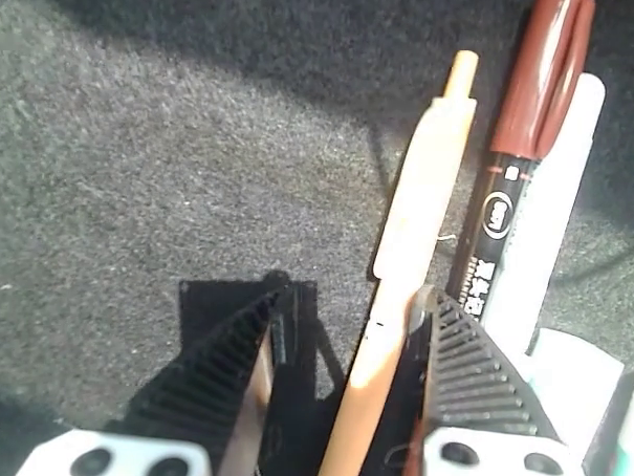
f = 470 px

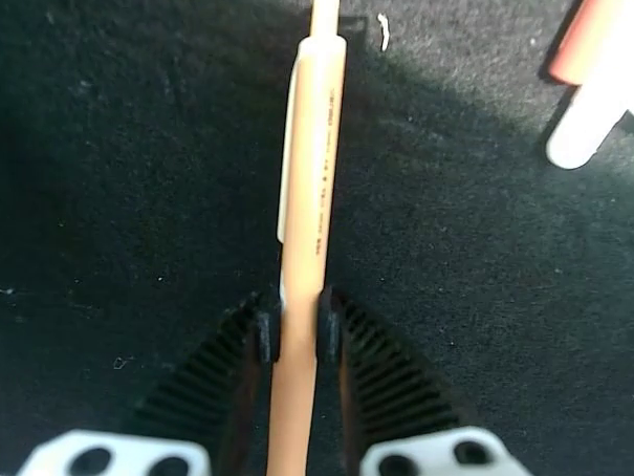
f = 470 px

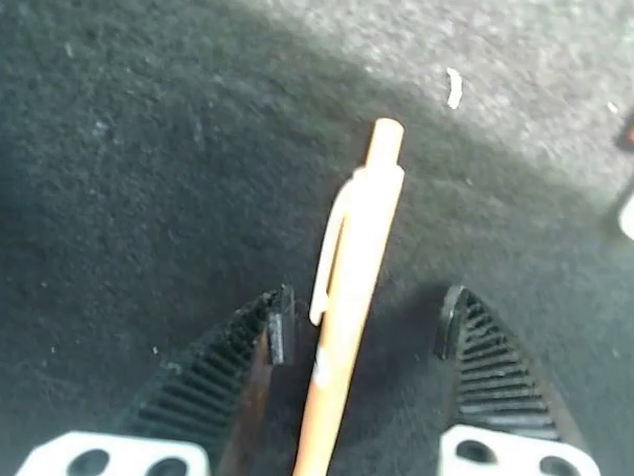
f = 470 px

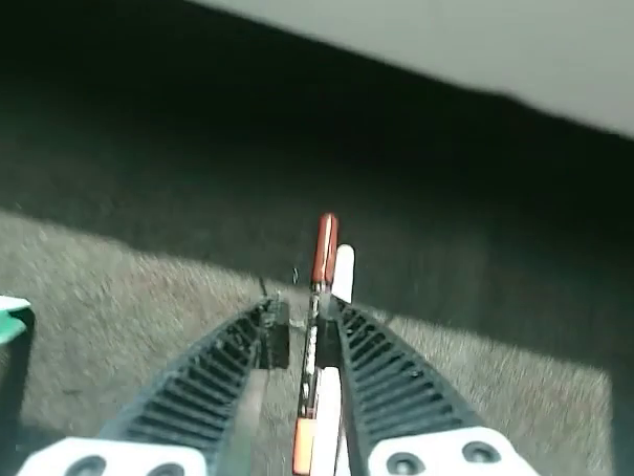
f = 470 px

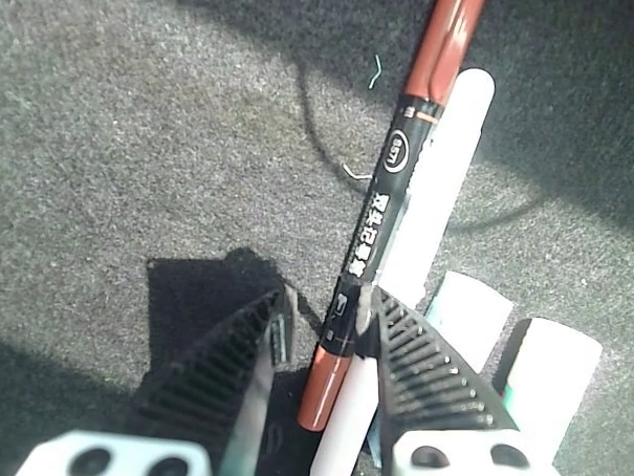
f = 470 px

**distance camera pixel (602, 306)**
146 mm

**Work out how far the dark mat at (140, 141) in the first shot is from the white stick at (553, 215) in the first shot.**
111 mm

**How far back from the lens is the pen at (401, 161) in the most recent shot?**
135 mm

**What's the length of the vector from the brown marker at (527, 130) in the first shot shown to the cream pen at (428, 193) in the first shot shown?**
29 mm

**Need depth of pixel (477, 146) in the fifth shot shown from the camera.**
135 mm

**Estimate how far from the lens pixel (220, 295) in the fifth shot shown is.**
140 mm

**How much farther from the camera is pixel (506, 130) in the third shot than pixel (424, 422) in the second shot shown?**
25 mm

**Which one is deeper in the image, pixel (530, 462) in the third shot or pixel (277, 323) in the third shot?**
Pixel (277, 323) in the third shot

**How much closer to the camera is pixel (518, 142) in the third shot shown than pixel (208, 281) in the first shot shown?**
21 mm

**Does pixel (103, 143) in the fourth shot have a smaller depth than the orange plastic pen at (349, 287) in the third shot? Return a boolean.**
False

